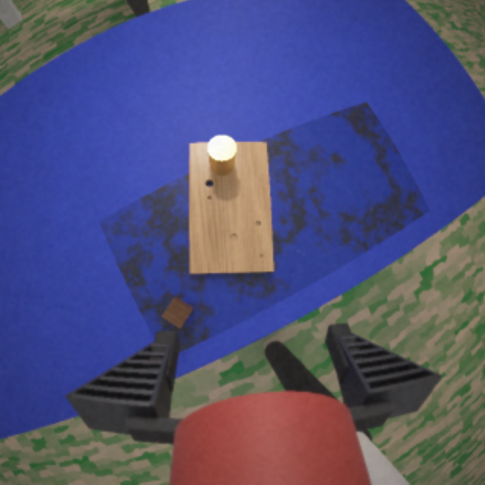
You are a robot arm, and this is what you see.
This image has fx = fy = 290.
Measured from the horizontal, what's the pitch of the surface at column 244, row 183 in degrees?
0 deg
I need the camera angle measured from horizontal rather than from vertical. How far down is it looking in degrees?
82 deg
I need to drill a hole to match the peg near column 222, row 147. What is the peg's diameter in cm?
3.8 centimeters
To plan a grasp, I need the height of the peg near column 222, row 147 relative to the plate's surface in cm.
5.9 centimeters
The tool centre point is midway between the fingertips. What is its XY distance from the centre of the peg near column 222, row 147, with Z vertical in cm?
20.0 centimeters
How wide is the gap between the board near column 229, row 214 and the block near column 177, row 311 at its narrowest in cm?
4.0 centimeters
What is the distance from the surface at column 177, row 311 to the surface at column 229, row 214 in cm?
15.9 centimeters
